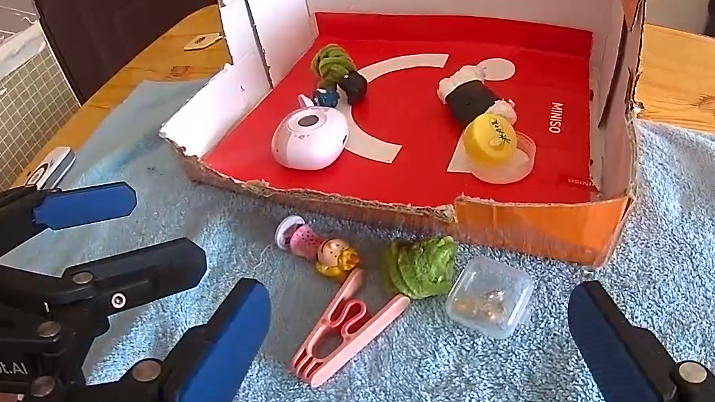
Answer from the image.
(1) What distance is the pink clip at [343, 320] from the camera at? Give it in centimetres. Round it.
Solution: Approx. 18 cm.
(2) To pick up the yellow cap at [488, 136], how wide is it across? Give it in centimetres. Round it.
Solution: Approx. 3 cm.
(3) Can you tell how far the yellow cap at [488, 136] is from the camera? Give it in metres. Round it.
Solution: Approx. 0.23 m.
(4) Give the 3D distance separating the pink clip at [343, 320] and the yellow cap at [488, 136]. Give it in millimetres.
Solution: Approx. 126 mm.
